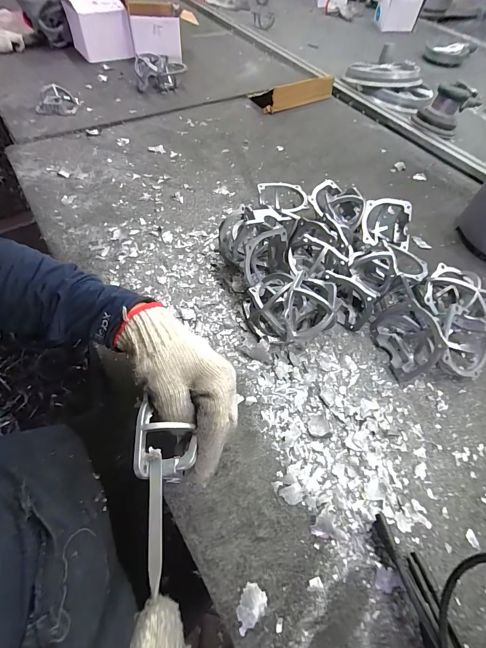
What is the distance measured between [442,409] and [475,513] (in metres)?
0.11

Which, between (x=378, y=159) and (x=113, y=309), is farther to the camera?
(x=378, y=159)

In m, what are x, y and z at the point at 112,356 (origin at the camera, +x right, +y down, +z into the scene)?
(-0.162, 0.040, 0.379)

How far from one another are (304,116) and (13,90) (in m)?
0.72

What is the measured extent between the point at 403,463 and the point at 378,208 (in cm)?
39.3

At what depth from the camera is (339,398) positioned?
372 mm

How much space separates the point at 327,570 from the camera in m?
0.28

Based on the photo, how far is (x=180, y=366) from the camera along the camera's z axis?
10.85 inches

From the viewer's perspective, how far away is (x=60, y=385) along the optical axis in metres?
0.90

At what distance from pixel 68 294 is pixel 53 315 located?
0.084ft

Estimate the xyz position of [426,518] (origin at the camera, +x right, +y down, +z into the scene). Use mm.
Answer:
(182, 194, 312)

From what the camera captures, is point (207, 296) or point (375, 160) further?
point (375, 160)

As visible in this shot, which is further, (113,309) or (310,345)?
(310,345)

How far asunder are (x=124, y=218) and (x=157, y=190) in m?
0.10

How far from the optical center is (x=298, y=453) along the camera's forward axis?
333 mm

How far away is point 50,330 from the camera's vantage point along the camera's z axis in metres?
0.30

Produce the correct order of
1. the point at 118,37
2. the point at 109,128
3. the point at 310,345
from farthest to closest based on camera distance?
the point at 118,37, the point at 109,128, the point at 310,345

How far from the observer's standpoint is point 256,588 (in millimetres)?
271

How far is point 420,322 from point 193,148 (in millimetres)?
577

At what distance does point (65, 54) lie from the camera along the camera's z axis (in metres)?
0.87

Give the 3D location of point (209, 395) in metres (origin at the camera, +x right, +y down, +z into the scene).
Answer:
(-0.031, 0.064, 0.275)

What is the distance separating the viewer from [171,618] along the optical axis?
0.18 m

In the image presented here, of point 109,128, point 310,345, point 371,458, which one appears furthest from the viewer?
point 109,128
